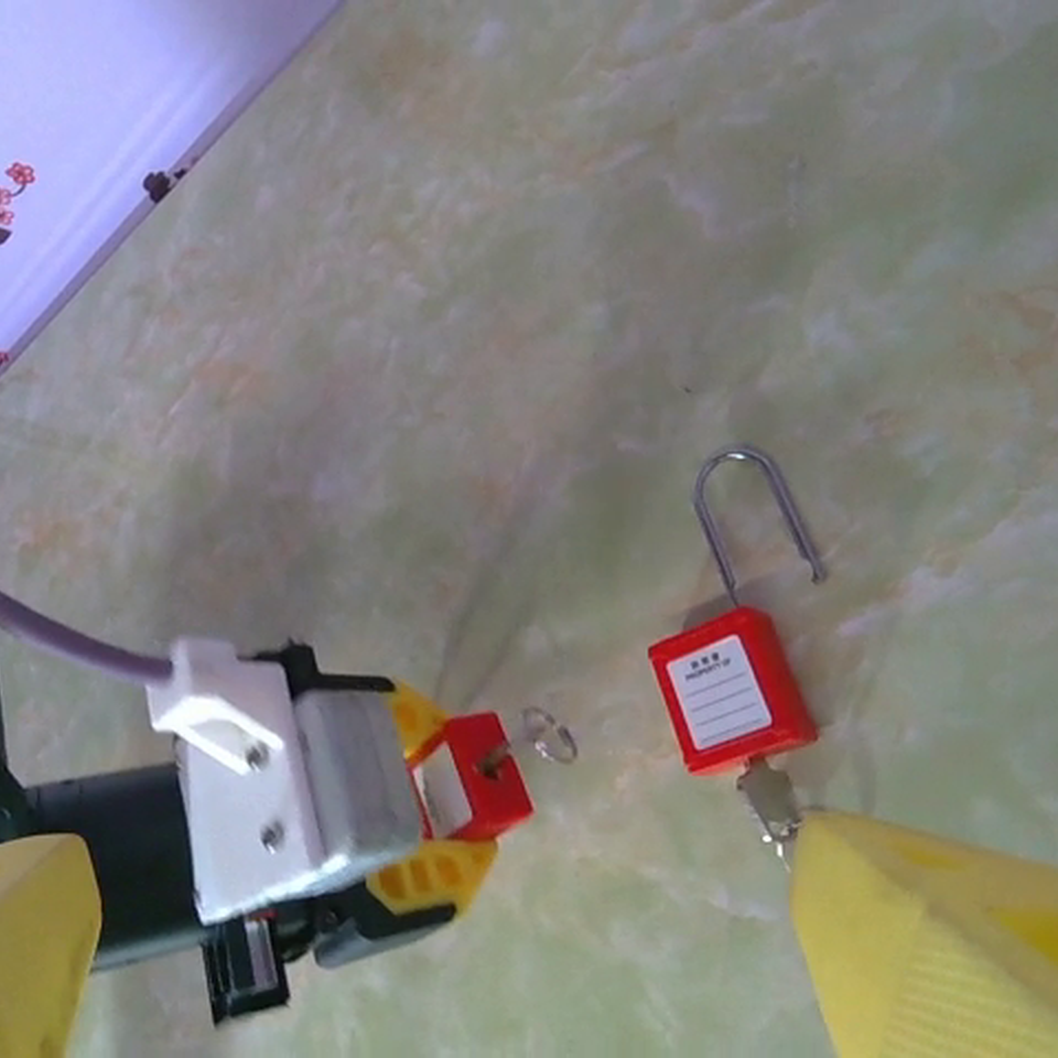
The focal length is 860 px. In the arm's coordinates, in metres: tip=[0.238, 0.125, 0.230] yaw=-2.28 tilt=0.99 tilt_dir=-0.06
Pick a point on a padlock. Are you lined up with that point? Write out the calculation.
Padlock: at (724, 677)
Where the gripper would land, going straight down: (959, 806)
Gap right in the image ≈ -0.056 m
Gap up in the image ≈ 0.042 m
Image right, in the arm's axes = (cos(yaw), sin(yaw)) = (cos(-2.28), sin(-2.28)) = (-0.651, -0.759)
Image up, in the arm's axes = (-sin(yaw), cos(yaw)) = (0.759, -0.651)
Move = gap right × image right + gap up × image up = -0.056 × (-0.651, -0.759) + 0.042 × (0.759, -0.651) = (0.068, 0.015) m
Target = tip + move = (0.238, 0.125) + (0.068, 0.015) = (0.306, 0.140) m
Distance to move = √(0.068² + 0.015²) = 0.070 m
Lined up (within 0.02 m)? 0.070 ≥ 0.02, so no
